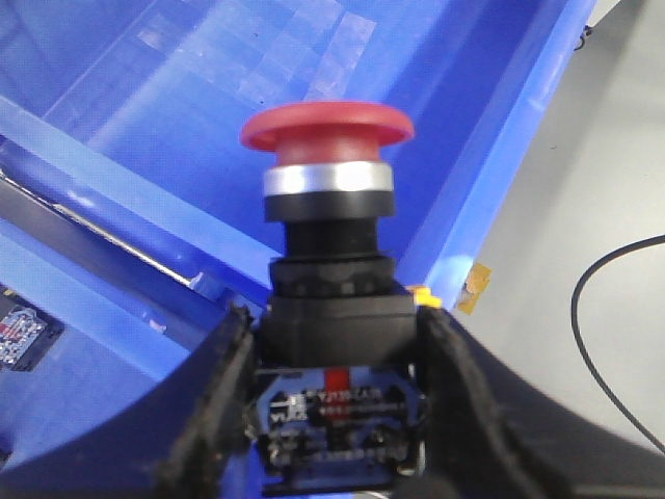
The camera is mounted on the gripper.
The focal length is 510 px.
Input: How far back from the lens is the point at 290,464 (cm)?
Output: 10.3 centimeters
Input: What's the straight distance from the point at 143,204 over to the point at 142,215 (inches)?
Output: 0.2 inches
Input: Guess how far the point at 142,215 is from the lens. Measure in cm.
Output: 20.8 centimeters
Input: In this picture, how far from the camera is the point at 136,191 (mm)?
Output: 210 millimeters
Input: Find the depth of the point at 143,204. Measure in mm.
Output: 209 millimeters
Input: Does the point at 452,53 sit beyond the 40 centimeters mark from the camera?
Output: Yes
